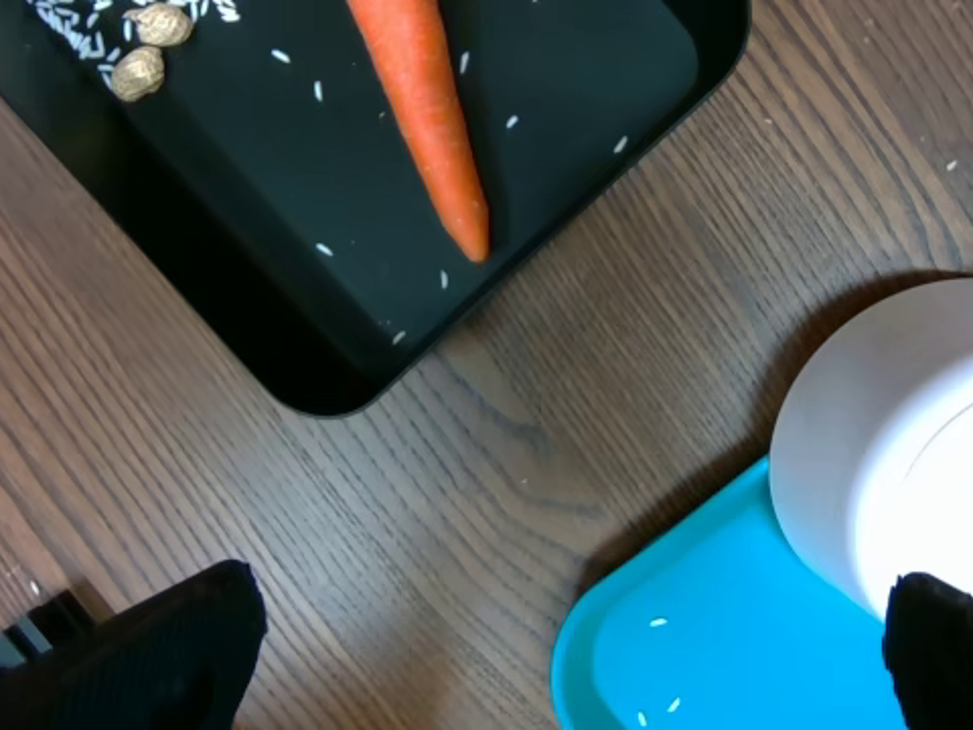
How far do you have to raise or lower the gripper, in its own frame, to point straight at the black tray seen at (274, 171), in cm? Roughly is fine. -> up by 3 cm
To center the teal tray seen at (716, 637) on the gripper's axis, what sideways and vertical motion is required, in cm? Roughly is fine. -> right by 5 cm, then down by 13 cm
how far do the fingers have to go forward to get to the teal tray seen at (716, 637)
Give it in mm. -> about 105 mm
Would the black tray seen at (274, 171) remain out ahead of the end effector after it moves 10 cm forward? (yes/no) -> yes
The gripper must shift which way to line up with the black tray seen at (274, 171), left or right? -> left
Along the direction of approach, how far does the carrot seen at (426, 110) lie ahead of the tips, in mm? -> about 152 mm
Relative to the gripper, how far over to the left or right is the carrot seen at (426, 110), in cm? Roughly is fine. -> left by 5 cm
